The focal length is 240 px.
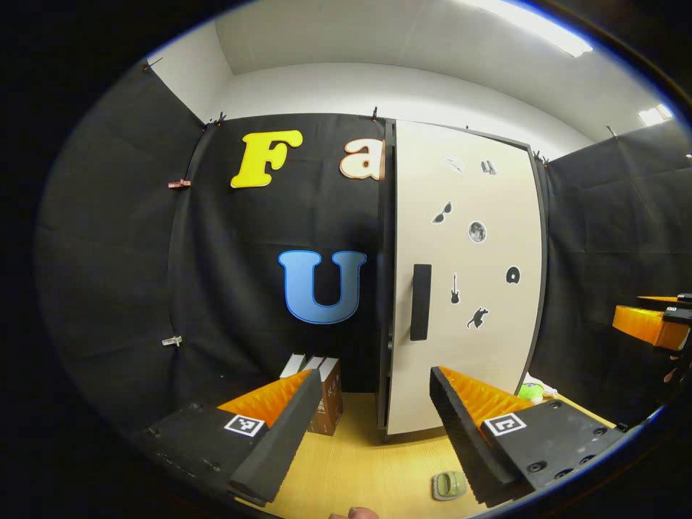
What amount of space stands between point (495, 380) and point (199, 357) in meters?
1.054

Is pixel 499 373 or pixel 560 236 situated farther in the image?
pixel 560 236

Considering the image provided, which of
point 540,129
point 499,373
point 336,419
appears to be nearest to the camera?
point 499,373

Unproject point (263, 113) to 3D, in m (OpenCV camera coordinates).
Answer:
(-0.447, -0.828, 0.888)

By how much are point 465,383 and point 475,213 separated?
37.7 cm

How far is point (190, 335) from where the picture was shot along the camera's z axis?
2.464 feet

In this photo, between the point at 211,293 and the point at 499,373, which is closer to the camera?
the point at 499,373

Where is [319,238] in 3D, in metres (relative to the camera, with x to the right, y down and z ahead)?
(-0.102, -0.092, 0.873)

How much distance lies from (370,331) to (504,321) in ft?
1.826

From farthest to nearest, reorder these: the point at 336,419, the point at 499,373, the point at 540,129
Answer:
the point at 540,129 > the point at 336,419 > the point at 499,373

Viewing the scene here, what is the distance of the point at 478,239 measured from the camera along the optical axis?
384mm

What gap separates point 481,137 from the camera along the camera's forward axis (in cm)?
37.4

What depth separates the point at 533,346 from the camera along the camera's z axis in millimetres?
367

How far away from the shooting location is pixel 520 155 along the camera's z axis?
0.376m

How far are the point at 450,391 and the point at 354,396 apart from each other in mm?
844

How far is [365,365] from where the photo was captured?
2.775 feet

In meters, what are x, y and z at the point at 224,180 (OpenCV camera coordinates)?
(-0.540, -0.385, 0.852)

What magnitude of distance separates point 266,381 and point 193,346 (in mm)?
359

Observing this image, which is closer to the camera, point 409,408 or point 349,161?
point 409,408

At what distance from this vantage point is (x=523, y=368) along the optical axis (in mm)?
369

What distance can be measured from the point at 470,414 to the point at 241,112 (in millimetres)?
1407

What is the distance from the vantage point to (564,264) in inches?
28.93

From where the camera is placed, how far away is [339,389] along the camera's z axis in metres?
0.638
